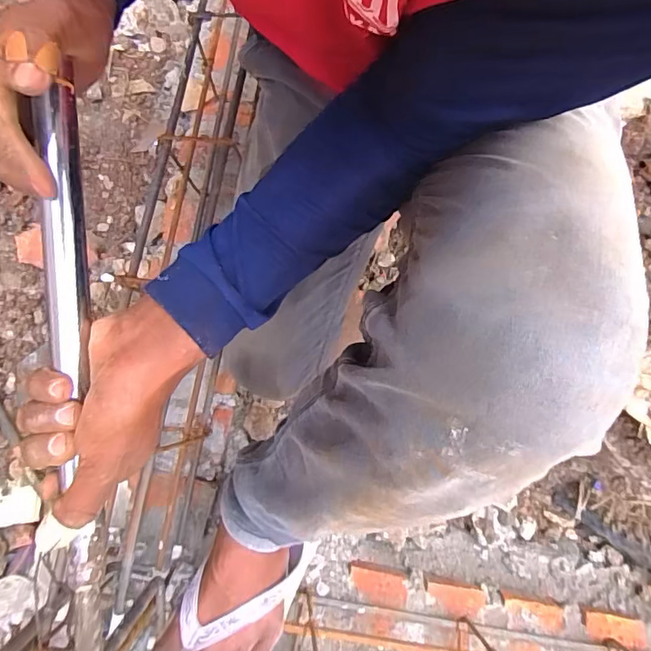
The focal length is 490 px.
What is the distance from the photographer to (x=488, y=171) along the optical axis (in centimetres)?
24.9

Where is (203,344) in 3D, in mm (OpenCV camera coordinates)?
(-75, 10, 306)

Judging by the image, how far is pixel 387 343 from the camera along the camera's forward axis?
23.3 centimetres

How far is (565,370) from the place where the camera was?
184mm

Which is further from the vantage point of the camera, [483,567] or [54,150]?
[483,567]

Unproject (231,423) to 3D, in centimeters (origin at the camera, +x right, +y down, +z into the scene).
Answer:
(-13.2, 13.1, 71.3)

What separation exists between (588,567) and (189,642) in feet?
1.780

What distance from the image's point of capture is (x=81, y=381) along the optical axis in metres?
0.314

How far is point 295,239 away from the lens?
1.072ft

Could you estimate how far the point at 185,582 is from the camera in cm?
63.1

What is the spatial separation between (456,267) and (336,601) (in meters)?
0.546

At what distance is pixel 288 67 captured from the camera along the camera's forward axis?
49.2 cm

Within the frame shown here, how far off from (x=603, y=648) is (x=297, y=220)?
0.651m

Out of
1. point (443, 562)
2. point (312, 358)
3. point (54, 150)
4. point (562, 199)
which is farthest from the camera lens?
point (443, 562)

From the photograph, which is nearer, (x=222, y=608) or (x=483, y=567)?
(x=222, y=608)

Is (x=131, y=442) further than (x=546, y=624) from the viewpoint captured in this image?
No

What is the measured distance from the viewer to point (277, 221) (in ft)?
1.076

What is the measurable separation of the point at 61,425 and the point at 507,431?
0.823 feet

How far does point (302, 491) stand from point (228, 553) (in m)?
0.211

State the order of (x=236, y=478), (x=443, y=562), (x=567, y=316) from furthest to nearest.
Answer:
1. (x=443, y=562)
2. (x=236, y=478)
3. (x=567, y=316)

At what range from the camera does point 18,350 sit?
2.124 feet

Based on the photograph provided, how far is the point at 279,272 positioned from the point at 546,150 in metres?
0.174

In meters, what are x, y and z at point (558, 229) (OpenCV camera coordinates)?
(0.095, -0.041, 0.201)
